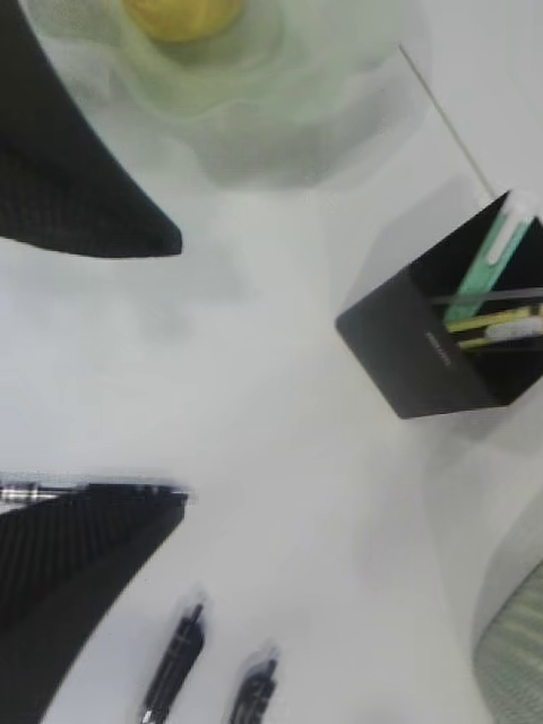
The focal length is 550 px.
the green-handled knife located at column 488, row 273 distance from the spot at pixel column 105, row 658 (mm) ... 266
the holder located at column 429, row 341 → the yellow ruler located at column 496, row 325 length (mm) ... 48
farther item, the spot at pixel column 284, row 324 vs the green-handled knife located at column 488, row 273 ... spot at pixel column 284, row 324
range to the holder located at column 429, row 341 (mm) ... 252
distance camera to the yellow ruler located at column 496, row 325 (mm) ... 278
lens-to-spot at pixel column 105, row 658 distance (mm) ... 274
